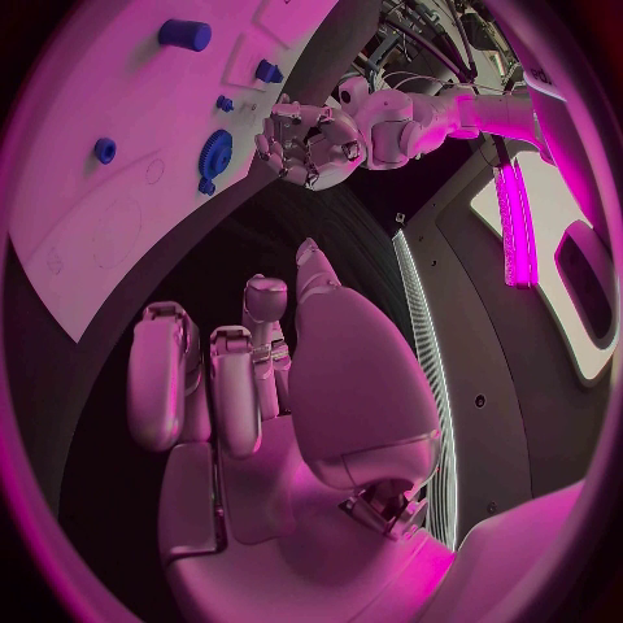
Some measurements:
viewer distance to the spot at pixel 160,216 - 6.4 inches
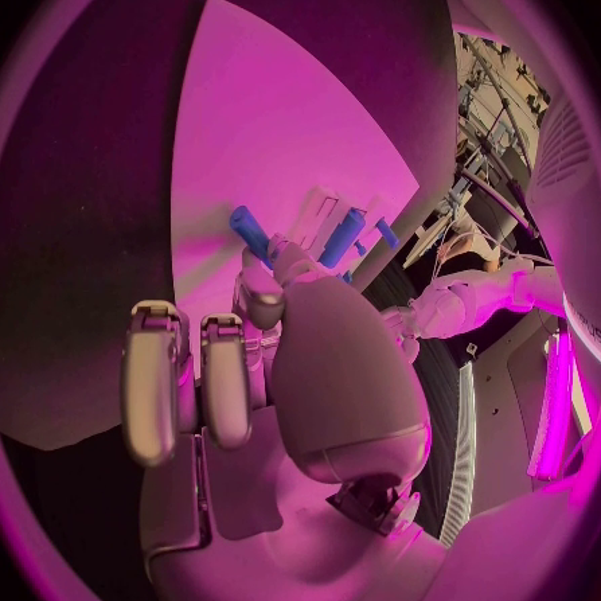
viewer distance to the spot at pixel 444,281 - 13.3 inches
